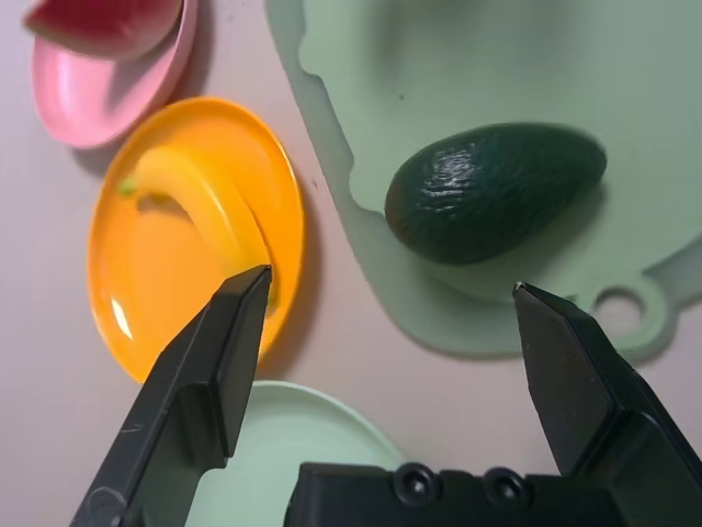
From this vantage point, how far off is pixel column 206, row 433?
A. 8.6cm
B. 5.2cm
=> A
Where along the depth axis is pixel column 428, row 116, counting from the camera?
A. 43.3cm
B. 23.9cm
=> B
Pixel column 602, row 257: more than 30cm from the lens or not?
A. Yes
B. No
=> B
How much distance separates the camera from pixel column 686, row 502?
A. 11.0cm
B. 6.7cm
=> B
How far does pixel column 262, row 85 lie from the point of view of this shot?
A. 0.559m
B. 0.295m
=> B
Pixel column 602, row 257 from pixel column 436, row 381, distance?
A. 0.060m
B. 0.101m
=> B
